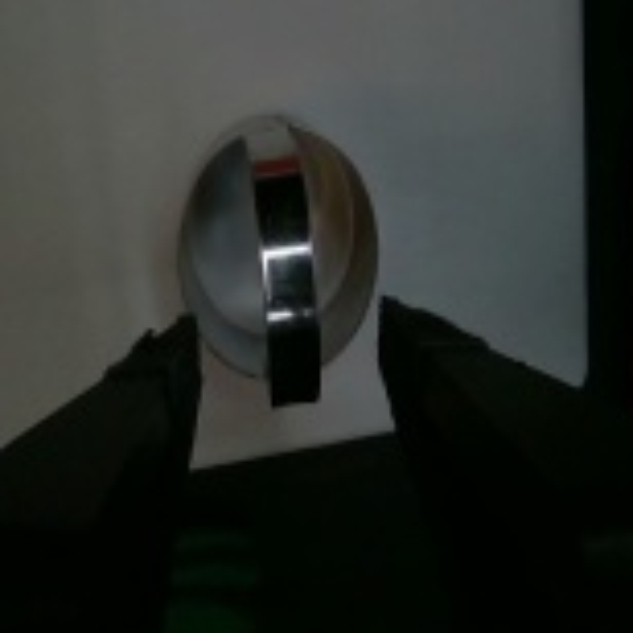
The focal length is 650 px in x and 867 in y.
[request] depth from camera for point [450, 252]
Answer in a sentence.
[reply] Seen from the camera, point [450, 252] lies at a depth of 23.6 cm.
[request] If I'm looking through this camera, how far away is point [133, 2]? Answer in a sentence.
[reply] From the viewpoint of this photo, point [133, 2] is 20.9 cm away.
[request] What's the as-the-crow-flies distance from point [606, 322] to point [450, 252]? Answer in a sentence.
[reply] Measured point to point, point [606, 322] and point [450, 252] are 6.3 cm apart.
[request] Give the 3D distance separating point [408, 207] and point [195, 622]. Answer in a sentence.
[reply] The vector from point [408, 207] to point [195, 622] has a length of 14.3 cm.
